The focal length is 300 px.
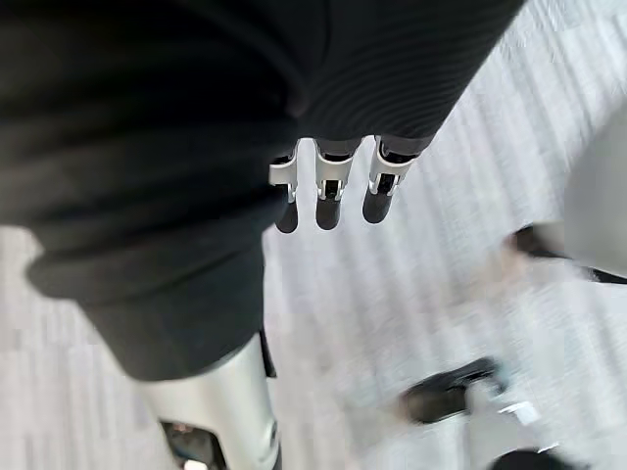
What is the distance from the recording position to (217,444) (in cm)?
7.7

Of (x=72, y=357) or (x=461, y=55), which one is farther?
(x=72, y=357)

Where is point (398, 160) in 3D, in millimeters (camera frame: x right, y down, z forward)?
(38, -36, 123)

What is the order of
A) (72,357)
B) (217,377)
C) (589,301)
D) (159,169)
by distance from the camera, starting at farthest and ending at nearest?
(72,357)
(589,301)
(217,377)
(159,169)

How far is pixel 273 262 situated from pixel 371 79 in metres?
0.60

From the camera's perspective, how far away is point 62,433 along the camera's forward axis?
31.85 inches

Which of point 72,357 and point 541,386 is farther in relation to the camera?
point 72,357

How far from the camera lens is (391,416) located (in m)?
0.55

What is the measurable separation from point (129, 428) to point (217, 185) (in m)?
0.92

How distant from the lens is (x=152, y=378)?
0.07 meters

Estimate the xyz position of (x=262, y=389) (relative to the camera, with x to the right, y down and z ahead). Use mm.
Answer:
(-12, 39, 81)

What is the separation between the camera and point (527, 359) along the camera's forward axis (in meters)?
0.51

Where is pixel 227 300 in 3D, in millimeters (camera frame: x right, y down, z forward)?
(-16, 11, 62)

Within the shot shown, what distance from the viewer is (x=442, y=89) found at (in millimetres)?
68

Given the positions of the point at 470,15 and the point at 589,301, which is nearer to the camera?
the point at 470,15

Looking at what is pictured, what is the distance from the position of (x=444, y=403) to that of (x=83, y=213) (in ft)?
2.03

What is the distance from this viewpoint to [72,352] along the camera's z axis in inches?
32.41

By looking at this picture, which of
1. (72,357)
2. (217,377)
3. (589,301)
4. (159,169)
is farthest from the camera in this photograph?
(72,357)

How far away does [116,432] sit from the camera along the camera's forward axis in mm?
745

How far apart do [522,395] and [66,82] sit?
2.192ft

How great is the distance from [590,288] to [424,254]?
268 mm

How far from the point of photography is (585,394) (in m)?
0.48

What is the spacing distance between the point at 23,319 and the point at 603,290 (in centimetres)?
144.7
